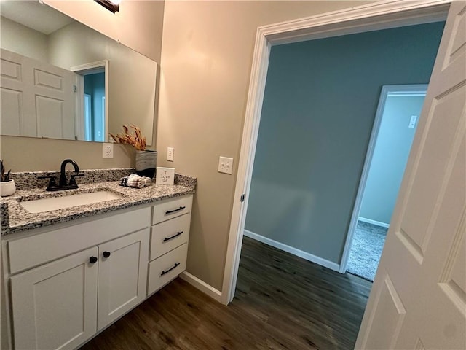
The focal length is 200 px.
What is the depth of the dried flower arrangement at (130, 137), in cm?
164.6
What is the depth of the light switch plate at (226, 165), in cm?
152.4
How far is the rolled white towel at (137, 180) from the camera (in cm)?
149.1
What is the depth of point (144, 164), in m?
1.675
